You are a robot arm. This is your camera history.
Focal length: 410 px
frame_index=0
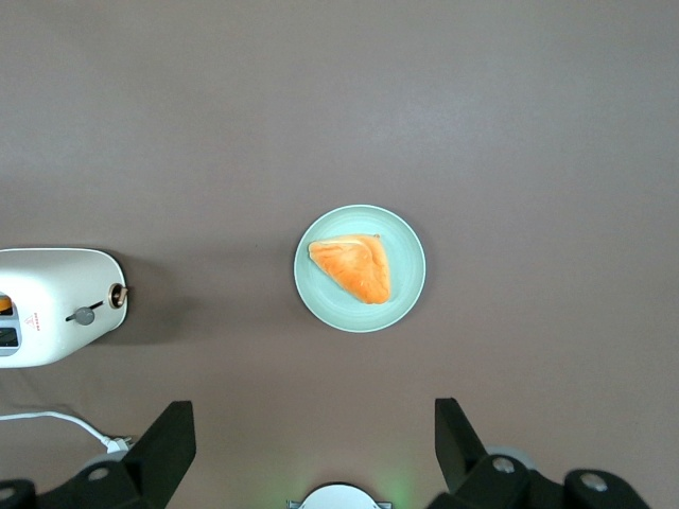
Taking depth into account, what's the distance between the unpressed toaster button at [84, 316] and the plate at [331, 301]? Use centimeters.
33.9
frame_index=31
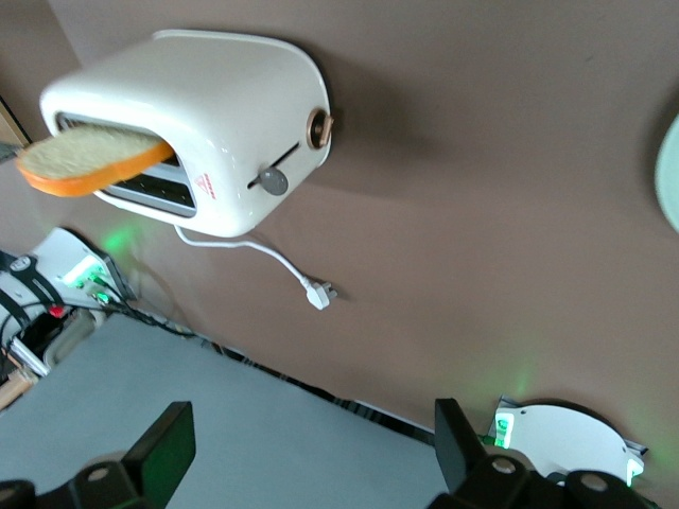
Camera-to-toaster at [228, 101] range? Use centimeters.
31.0
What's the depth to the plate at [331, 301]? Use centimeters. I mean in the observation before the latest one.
64.8
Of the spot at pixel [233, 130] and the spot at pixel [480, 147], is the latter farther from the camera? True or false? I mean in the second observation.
true
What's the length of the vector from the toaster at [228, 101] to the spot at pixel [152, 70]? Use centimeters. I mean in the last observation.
9.3
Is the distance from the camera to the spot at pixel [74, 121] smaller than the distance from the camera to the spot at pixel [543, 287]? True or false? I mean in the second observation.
true
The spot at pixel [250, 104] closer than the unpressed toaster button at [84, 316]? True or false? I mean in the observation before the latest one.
false
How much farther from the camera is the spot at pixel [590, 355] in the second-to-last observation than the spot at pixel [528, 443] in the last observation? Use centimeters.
12.2
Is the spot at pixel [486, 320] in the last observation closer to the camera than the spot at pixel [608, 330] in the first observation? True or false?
true
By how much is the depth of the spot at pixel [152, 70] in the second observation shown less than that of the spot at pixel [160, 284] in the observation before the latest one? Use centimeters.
31.4
